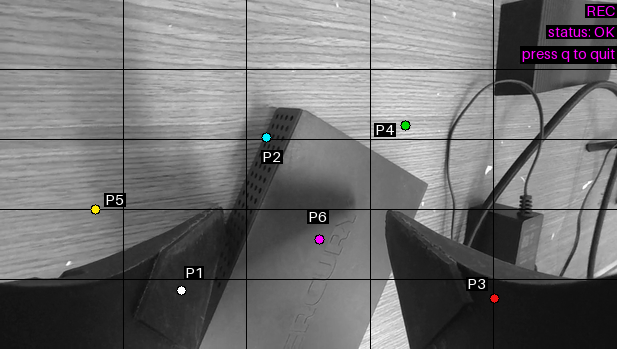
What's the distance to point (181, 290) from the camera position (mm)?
Maybe 100 millimeters.
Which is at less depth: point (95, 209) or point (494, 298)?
The nearer one is point (494, 298).
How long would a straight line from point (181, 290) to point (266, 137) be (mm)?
approx 79 millimeters
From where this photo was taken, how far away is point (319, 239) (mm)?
154 millimeters.
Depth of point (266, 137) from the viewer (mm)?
Close to 152 millimeters.
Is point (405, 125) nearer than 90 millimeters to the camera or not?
No
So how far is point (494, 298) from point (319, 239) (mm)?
I'd say 98 millimeters.
